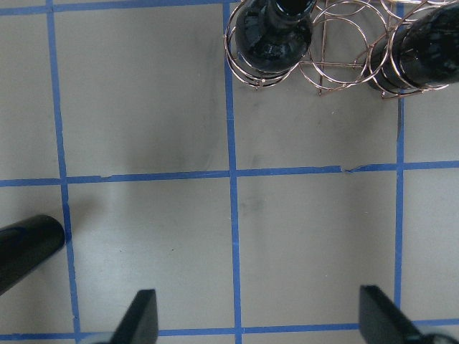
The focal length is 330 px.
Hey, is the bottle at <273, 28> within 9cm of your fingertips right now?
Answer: No
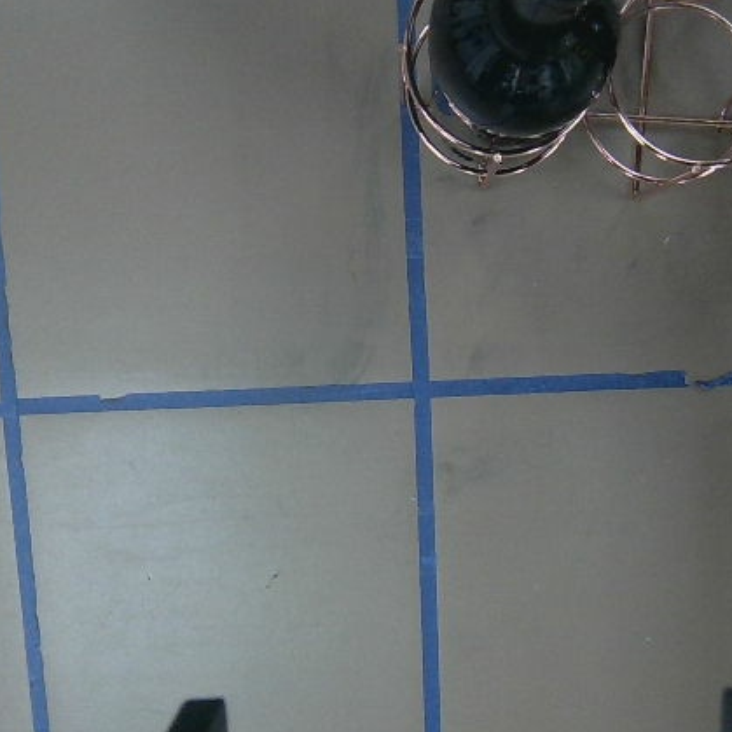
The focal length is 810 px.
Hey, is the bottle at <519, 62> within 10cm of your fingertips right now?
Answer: No
